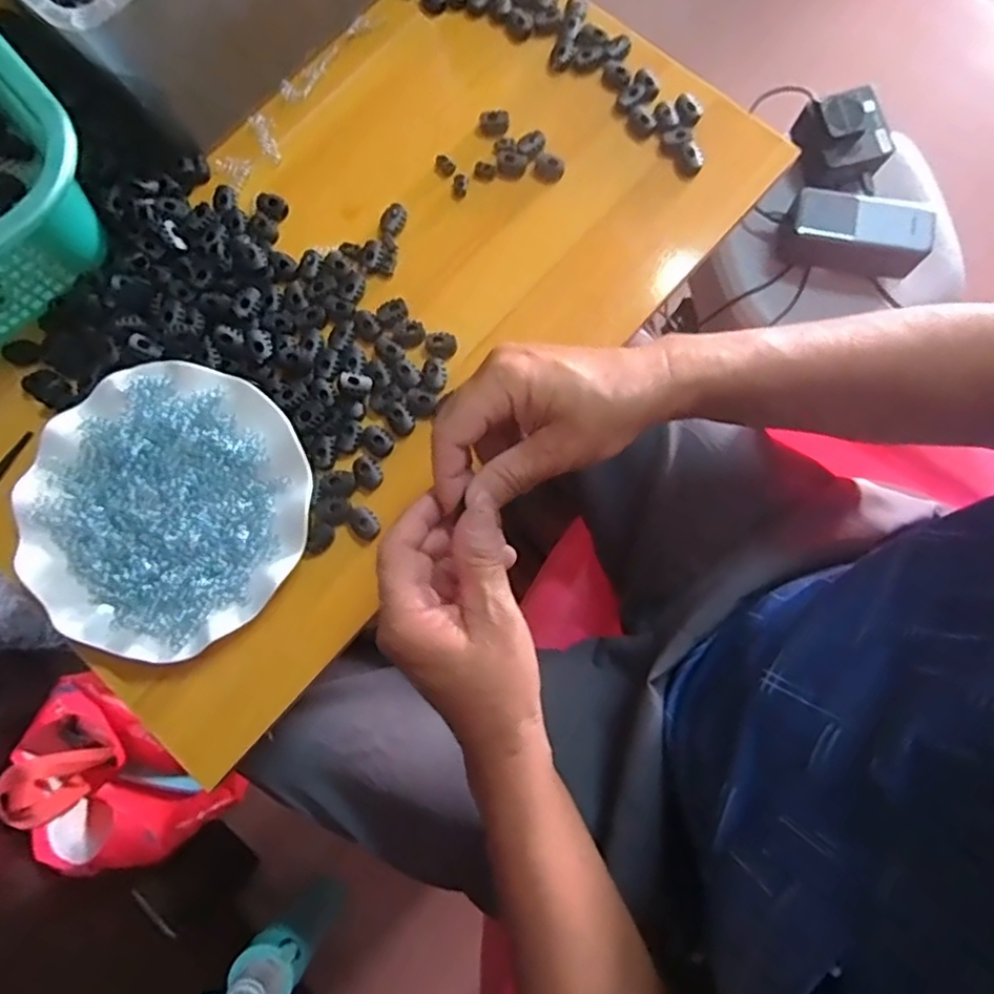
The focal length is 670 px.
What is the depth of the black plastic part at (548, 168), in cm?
48.6
